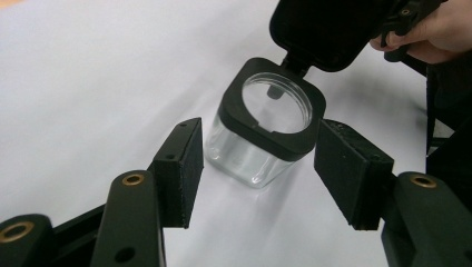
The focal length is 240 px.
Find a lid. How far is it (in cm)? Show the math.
Position in the image: (323, 30)
Edges: (272, 35), (373, 35)
Span in the image = 373 - 272 = 101 px
True span ≈ 7.4 cm
Distance = focal length * true span / span in the image = 240 * 7.4 / 101 = 17.6 cm
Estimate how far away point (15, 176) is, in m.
0.177
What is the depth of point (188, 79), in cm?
27.2
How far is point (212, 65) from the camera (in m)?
0.294
